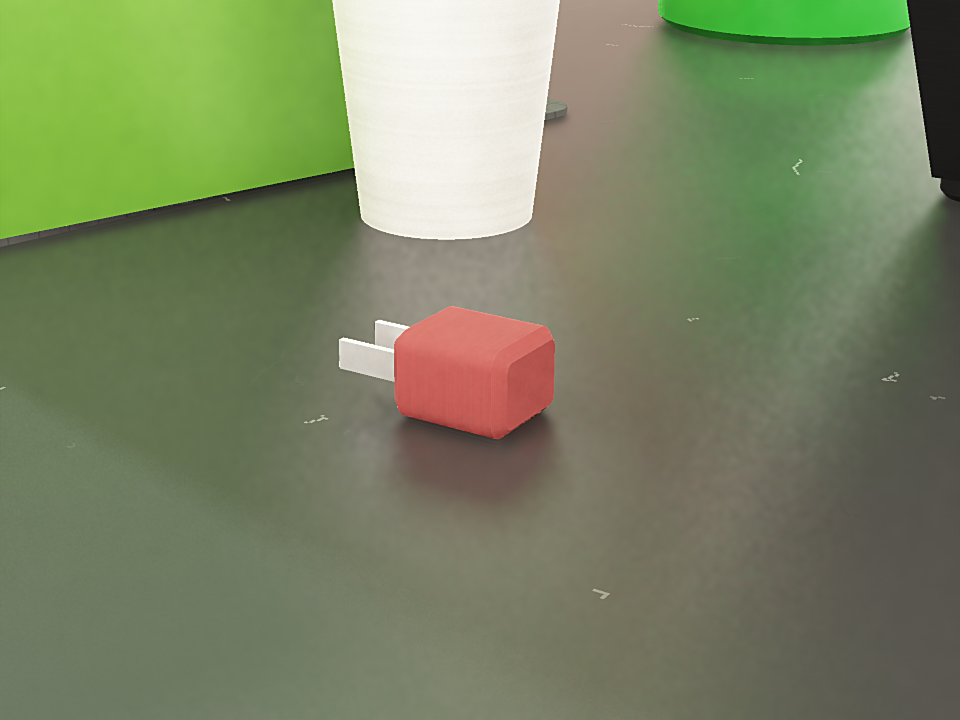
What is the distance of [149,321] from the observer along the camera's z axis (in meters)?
0.393

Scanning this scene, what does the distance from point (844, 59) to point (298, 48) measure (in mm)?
283

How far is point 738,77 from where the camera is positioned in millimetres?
653

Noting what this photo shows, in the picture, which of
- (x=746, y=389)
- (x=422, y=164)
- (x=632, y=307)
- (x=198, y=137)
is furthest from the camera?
(x=198, y=137)

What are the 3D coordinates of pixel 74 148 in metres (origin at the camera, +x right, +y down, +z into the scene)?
(-0.108, -0.057, 0.452)

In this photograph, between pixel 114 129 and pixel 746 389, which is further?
pixel 114 129

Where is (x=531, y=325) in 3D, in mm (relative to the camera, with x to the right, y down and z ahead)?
(10, -7, 338)

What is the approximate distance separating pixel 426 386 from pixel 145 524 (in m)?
0.065

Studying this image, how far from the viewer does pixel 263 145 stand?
1.612 ft

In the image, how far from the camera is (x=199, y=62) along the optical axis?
47.0cm

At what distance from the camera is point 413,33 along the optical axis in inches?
16.91

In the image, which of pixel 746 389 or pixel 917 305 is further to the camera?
pixel 917 305

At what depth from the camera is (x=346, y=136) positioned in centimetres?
51.0

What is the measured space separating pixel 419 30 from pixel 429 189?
4.3cm

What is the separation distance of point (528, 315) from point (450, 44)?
7.9 centimetres

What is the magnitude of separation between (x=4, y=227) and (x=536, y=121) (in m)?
0.144

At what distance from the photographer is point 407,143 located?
1.456ft

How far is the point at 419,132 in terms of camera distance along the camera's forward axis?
44.1cm

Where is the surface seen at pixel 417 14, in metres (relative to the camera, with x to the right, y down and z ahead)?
(-0.016, -0.087, 0.427)

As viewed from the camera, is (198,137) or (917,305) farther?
(198,137)

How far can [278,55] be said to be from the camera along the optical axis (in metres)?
0.486

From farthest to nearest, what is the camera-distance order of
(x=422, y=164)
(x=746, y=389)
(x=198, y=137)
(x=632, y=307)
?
(x=198, y=137)
(x=422, y=164)
(x=632, y=307)
(x=746, y=389)
